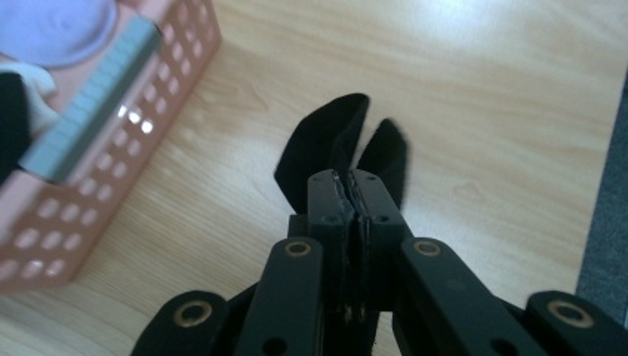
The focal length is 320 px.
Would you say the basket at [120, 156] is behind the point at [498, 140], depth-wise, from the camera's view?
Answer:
no
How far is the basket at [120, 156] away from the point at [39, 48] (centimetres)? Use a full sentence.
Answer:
In the real scene, the basket at [120, 156] and the point at [39, 48] are separated by 12.2 centimetres, point to point.
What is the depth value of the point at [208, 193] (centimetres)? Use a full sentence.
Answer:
From the lens, the point at [208, 193] is about 20.6 centimetres away.
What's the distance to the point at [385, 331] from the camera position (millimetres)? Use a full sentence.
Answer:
Seen from the camera, the point at [385, 331] lies at a depth of 194 millimetres.
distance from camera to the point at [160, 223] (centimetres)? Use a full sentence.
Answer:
The z-distance from the camera to the point at [160, 223] is 20.0 centimetres.
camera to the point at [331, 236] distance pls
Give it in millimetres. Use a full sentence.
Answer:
Measured from the camera, the point at [331, 236] is 78 millimetres away.
